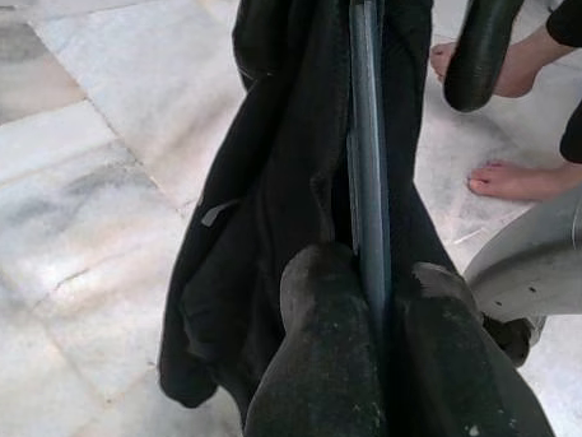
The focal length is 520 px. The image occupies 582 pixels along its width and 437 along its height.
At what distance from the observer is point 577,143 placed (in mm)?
824

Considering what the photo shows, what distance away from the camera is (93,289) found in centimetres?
87.1

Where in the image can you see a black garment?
(279, 173)

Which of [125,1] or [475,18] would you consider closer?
[475,18]

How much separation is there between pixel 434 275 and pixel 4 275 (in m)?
0.94

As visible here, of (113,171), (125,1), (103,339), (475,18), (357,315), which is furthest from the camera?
(125,1)

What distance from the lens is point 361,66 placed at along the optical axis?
9.7cm

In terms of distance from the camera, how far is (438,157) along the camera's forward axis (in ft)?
3.46

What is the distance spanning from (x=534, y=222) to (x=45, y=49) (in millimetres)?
1052

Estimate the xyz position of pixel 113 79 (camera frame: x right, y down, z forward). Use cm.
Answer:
(-35.2, -27.6, 108.1)

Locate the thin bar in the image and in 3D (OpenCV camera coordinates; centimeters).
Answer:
(367, 135), at (1.4, -1.5, 9.2)

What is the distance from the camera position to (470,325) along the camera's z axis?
0.210ft

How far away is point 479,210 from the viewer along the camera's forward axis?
999 mm

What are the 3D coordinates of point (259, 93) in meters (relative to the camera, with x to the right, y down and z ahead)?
(-0.009, -0.037, 0.158)

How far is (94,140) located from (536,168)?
2.796 ft

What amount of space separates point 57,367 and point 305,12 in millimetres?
815

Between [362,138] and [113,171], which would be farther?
[113,171]

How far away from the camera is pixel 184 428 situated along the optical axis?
0.77 meters

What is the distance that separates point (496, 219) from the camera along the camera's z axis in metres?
0.99
